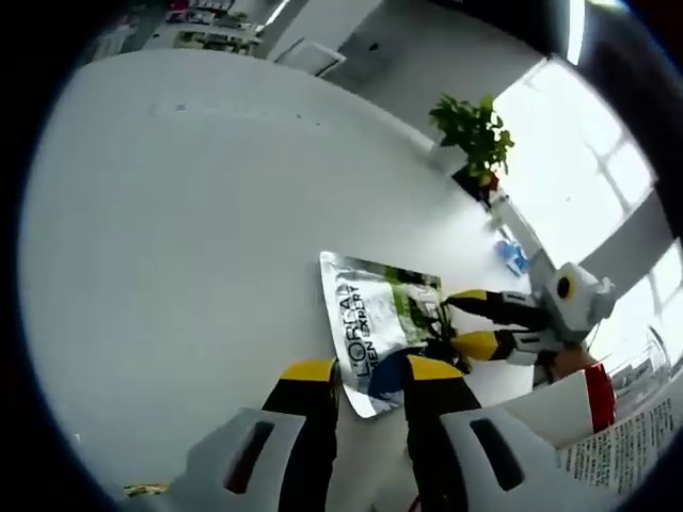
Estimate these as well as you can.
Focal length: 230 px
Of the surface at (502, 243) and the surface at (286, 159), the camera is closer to the surface at (286, 159).
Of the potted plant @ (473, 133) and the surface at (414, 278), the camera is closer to the surface at (414, 278).
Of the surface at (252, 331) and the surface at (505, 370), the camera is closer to the surface at (252, 331).
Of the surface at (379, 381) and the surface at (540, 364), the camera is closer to the surface at (379, 381).
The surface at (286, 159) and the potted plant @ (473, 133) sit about 701 mm from each other.
